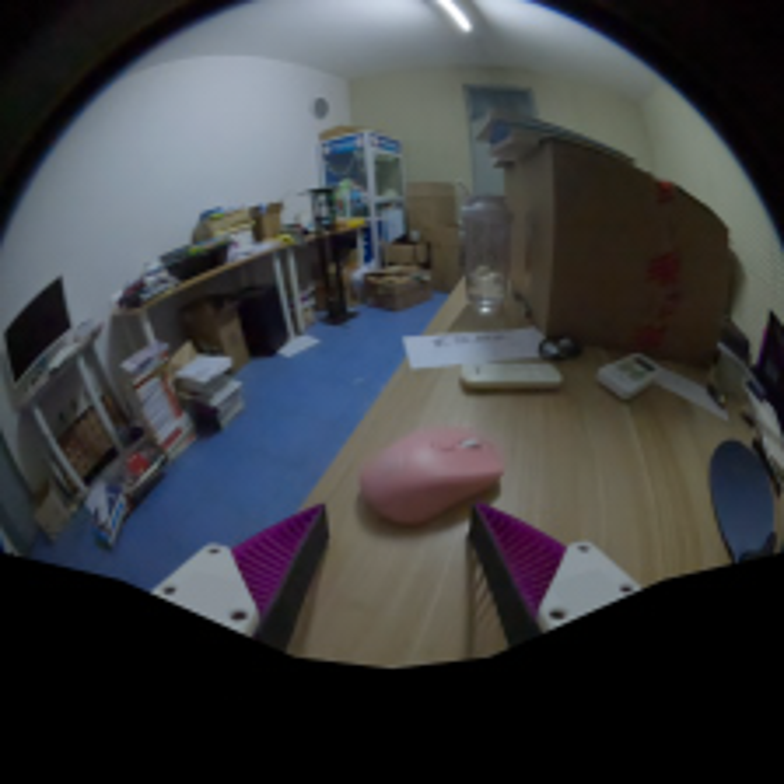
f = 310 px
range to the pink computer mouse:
20.3 centimeters
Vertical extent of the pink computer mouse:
3.4 centimeters
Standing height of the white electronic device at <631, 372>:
1.9 centimeters
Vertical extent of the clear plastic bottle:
20.1 centimeters
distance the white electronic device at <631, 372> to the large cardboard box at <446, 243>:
297.4 centimeters
